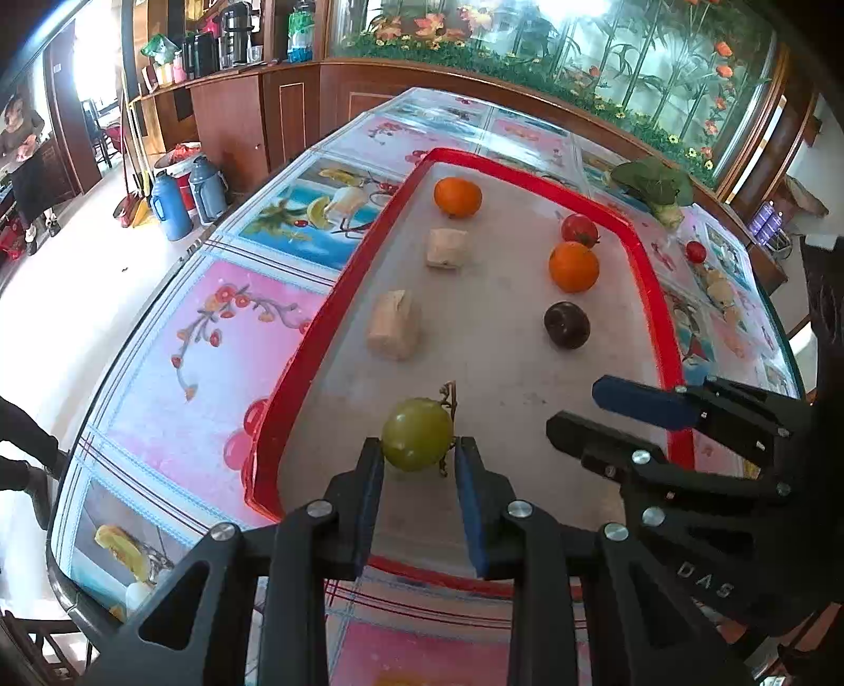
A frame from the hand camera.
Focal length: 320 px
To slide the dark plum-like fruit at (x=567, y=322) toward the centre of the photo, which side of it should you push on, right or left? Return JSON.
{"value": "right"}
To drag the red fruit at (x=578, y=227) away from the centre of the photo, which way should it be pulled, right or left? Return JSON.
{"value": "right"}
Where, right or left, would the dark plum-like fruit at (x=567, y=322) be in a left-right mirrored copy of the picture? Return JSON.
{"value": "left"}
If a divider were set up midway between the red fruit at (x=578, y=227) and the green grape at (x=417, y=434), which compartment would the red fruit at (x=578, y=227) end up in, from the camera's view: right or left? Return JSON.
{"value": "right"}
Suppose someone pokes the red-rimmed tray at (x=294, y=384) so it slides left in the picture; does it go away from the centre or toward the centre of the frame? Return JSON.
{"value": "away from the centre"}
